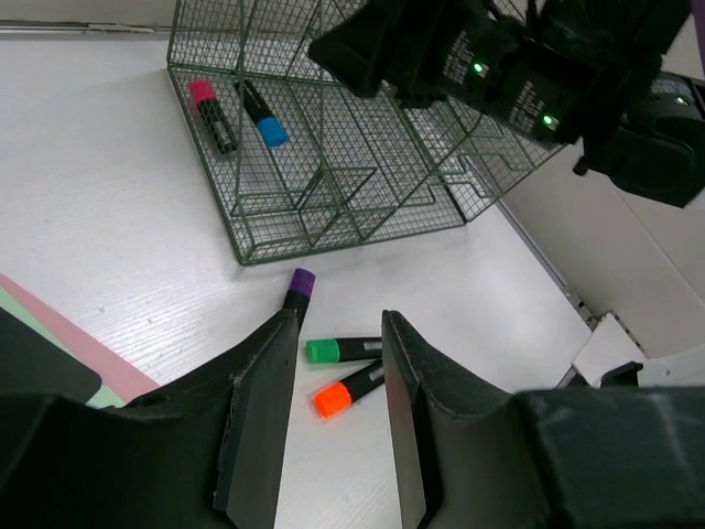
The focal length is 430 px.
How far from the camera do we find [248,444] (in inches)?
3.24

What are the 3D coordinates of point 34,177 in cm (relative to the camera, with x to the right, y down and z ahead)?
(-30.7, -8.9, 40.8)

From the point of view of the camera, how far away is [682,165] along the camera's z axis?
0.833 feet

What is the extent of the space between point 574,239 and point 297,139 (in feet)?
1.73

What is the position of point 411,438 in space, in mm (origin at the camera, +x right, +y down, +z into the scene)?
(10, 29, 76)

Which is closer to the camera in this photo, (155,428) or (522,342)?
(155,428)

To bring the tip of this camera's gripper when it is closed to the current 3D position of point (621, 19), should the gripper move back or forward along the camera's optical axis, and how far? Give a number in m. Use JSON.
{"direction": "forward", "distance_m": 0.074}

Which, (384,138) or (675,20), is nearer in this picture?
(675,20)

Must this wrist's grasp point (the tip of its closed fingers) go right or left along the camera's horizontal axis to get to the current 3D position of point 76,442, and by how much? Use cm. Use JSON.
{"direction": "left", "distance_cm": 1.9}

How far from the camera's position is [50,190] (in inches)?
16.12

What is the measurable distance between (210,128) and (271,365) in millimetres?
488

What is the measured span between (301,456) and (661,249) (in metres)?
0.65

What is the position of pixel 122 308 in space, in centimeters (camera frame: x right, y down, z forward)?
(-21.3, 3.4, 39.2)

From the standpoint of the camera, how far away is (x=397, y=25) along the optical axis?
283mm

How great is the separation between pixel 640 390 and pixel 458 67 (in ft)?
0.97

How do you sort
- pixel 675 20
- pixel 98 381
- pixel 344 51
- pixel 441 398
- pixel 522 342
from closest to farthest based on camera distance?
pixel 441 398 < pixel 675 20 < pixel 344 51 < pixel 98 381 < pixel 522 342

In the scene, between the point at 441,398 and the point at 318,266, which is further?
the point at 318,266

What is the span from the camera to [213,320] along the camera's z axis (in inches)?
16.89

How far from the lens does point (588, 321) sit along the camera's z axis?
0.78m

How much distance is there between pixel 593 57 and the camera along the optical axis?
0.24 m

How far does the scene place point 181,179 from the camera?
1.597 ft

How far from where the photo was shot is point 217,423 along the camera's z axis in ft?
0.21

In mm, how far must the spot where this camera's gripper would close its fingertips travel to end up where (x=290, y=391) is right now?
30

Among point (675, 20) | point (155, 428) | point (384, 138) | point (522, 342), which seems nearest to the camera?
point (155, 428)

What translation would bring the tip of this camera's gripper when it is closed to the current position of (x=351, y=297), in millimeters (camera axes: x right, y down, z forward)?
(2, 16, 378)

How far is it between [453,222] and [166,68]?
465 millimetres

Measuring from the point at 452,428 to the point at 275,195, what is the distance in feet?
1.71
